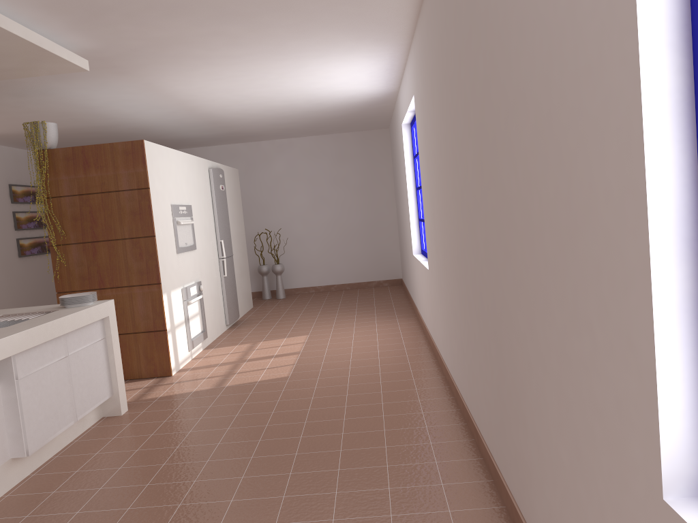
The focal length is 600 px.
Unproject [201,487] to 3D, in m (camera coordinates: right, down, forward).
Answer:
(-0.71, 1.09, 2.91)

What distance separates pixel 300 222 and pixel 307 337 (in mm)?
3770

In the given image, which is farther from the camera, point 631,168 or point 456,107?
point 456,107

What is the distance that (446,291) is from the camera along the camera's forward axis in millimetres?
3875

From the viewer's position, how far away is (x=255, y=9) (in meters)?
3.60

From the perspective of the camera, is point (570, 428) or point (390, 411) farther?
point (390, 411)

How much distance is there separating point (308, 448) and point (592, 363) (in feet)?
7.30

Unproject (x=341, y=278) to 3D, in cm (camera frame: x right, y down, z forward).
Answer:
(-13, 28, 978)

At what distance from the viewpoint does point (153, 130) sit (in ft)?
25.0

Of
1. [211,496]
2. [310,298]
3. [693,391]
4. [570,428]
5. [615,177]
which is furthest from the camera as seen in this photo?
[310,298]

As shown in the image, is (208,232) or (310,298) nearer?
(208,232)

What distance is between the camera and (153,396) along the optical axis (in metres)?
4.57

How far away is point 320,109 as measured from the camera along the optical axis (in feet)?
23.8

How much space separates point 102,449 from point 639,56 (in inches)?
138

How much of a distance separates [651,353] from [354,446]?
241 centimetres

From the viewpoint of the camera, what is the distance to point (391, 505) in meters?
2.55

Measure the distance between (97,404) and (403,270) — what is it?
5.89 m

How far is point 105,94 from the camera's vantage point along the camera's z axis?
5.43 meters

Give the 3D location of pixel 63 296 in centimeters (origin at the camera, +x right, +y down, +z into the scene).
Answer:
(-191, 23, 405)

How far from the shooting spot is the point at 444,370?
439 cm

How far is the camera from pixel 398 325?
6.44 m

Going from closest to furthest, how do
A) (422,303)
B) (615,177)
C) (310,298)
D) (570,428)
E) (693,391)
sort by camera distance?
(693,391) → (615,177) → (570,428) → (422,303) → (310,298)

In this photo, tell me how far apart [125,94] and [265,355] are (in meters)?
2.70
